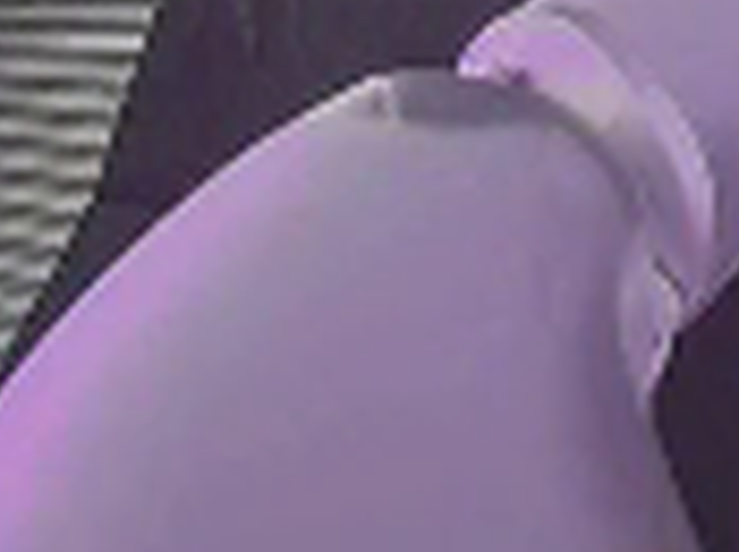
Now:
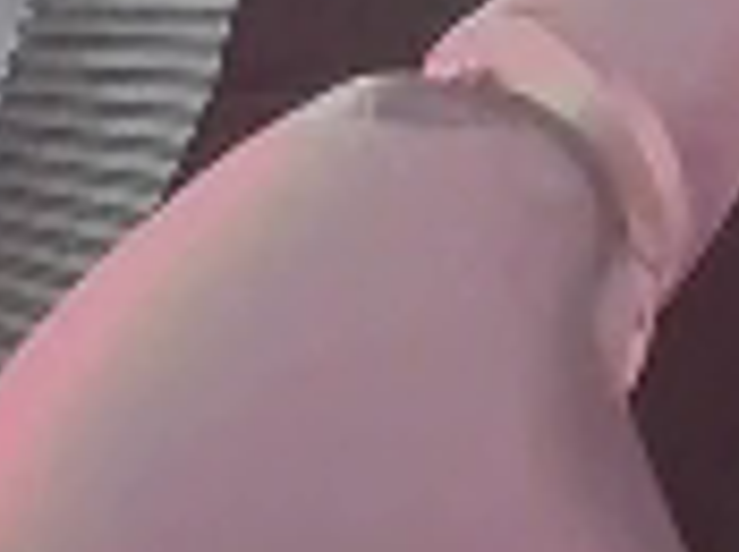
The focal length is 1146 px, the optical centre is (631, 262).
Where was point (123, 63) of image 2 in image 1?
[1, 162]
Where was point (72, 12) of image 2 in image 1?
out of view
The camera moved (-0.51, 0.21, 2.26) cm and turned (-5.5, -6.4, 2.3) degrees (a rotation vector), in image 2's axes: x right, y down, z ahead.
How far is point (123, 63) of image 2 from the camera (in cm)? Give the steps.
In image 1: (1, 162)
Lens distortion: too large to triangulate
Depth ≈ 127.3 cm
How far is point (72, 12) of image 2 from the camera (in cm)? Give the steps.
In image 1: out of view, so can't triangulate
Depth ≈ 136.8 cm
